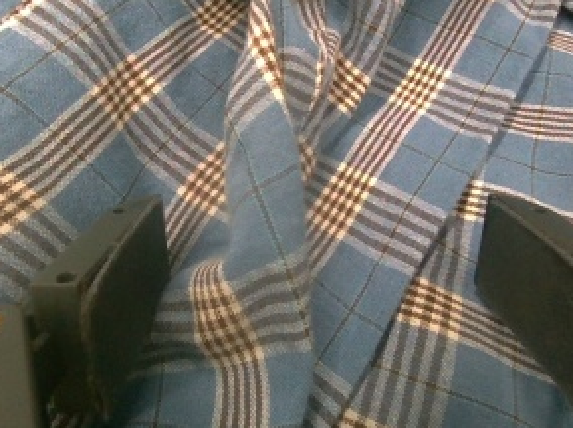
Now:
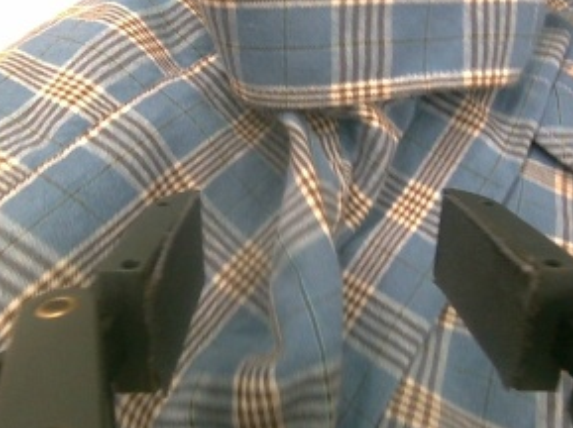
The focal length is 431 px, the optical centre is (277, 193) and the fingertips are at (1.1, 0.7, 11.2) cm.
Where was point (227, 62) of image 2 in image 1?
out of view
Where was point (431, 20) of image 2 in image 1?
out of view
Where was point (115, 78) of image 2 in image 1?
out of view
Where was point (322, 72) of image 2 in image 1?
out of view
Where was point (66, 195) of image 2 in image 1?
out of view
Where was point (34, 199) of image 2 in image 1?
out of view
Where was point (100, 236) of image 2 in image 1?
[42, 142]
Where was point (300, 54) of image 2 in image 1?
out of view
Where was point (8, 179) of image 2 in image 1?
out of view
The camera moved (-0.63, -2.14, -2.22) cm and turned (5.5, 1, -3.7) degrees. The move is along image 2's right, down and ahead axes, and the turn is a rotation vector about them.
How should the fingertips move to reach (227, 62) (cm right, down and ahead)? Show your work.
Same point in image 1: out of view, so can't triangulate
Estimated depth ≈ 14.3 cm
Right of the camera = (x - centre x) × depth / focal length = (227 - 277) × 14.3 / 431 = -1.7 cm
Down from the camera = (y - centre y) × depth / focal length = (62 - 193) × 14.3 / 431 = -4.3 cm
From the fingertips = (right, down, depth) - fingertips = (-1.7, -4.3, 14.3) - (1.1, 0.7, 11.2) = (-2.8, -5.0, 3.1) cm
Is that point where the fingertips would close? no
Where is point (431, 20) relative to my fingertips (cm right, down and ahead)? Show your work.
Same point in image 1: out of view, so can't triangulate
Estimated depth ≈ 13.8 cm
Right of the camera = (x - centre x) × depth / focal length = (431 - 277) × 13.8 / 431 = 4.9 cm
Down from the camera = (y - centre y) × depth / focal length = (20 - 193) × 13.8 / 431 = -5.5 cm
From the fingertips = (right, down, depth) - fingertips = (4.9, -5.5, 13.8) - (1.1, 0.7, 11.2) = (3.8, -6.2, 2.6) cm
Is that point where the fingertips would close? no
